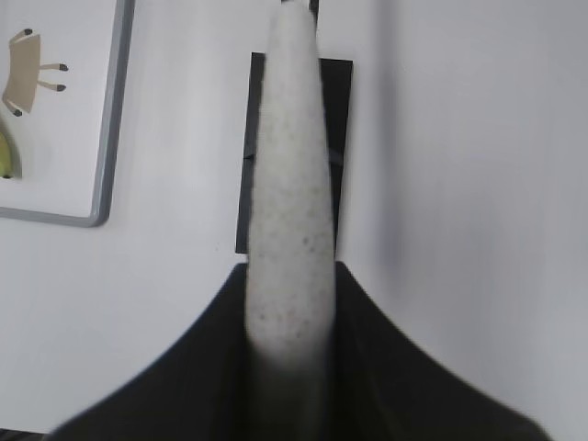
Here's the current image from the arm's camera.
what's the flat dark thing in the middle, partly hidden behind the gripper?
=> a black rectangular object
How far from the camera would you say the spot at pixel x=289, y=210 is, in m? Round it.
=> Approx. 0.09 m
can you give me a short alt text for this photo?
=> wrist camera view over a pale tabletop
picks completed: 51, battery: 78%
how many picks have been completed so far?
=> 51 picks have been completed so far.
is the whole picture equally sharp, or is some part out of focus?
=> no, the part closest to the camera at the bottom is blurry.
